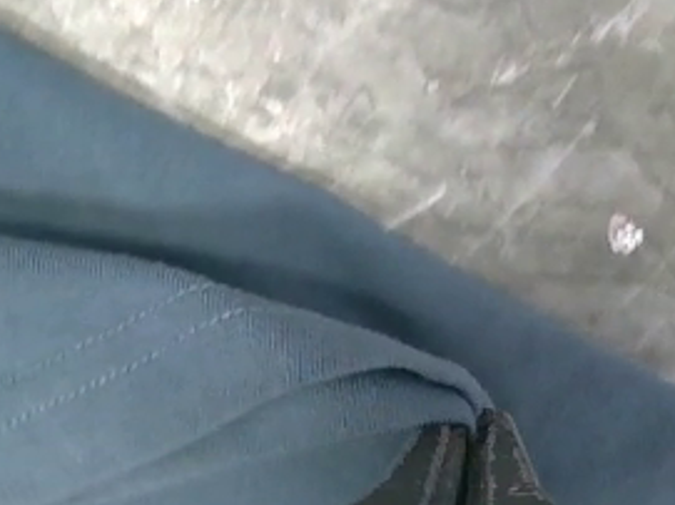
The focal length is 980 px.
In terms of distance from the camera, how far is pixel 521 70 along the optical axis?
0.545 ft

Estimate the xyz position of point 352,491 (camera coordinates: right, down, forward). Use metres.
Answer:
(0.003, 0.045, 0.185)

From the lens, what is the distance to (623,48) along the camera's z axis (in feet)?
0.537

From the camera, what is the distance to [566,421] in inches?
7.00

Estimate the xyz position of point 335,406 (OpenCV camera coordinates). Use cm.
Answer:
(0.0, 2.8, 17.8)

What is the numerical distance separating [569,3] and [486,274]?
0.162 ft

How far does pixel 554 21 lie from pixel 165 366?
0.296ft

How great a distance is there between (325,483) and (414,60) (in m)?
0.080

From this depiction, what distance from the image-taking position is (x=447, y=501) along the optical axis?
0.105 m

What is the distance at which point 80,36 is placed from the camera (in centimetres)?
17.1

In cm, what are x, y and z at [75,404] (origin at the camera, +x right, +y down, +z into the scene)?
(-4.6, 2.7, 18.3)

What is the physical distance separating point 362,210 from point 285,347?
0.091 ft

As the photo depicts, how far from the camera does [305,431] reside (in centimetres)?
18.1

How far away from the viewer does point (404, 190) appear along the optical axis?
0.567 ft

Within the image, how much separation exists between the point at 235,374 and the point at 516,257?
54mm

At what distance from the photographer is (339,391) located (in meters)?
0.177

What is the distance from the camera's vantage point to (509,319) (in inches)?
6.87

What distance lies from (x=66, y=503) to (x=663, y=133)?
5.09 inches
